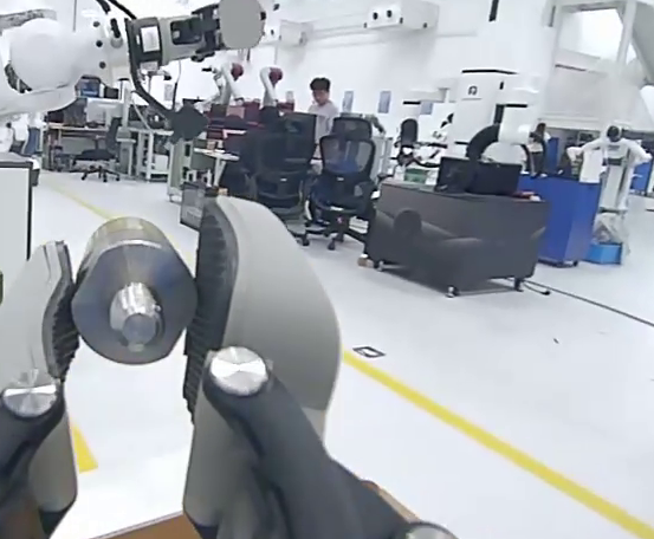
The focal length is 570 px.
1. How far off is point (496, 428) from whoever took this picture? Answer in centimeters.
~228.5 cm.
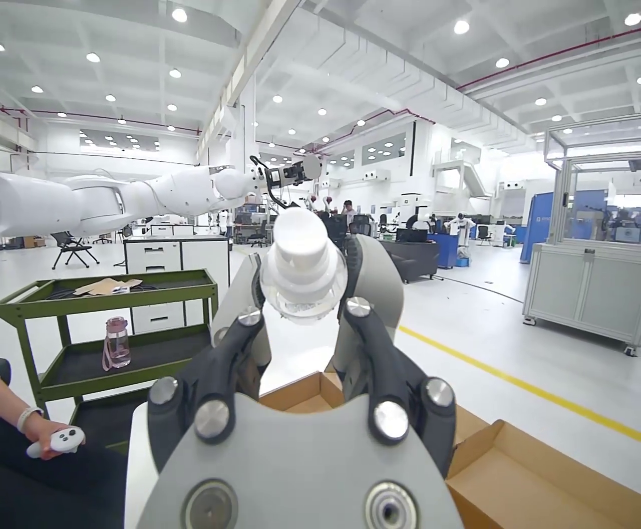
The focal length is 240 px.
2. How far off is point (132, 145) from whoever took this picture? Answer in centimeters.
~642.7 cm.
